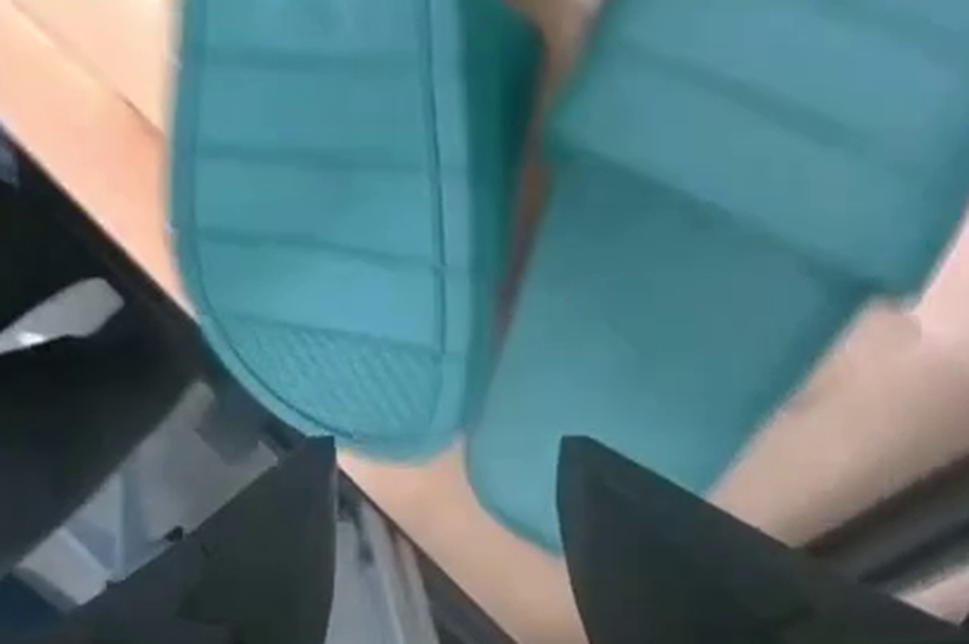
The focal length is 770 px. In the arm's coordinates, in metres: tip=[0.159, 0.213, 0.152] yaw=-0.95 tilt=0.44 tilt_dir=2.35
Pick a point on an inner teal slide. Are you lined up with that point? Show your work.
Inner teal slide: pixel (830, 39)
Spot straight below the gripper: (603, 246)
Gap right in the picture ≈ 0.042 m
Gap up in the picture ≈ 0.051 m
Picture right, in the arm's axes = (cos(yaw), sin(yaw)) = (cos(-0.95), sin(-0.95)) = (0.582, -0.813)
Picture up, in the arm's axes = (-sin(yaw), cos(yaw)) = (0.813, 0.582)
Move = gap right × picture right + gap up × picture up = 0.042 × (0.582, -0.813) + 0.051 × (0.813, 0.582) = (0.066, -0.004) m
Goal = tip + move = (0.159, 0.213) + (0.066, -0.004) = (0.225, 0.209) m
Distance to move = √(0.066² + (-0.004)²) = 0.066 m
Lined up (within 0.02 m)? 0.066 ≥ 0.02, so no
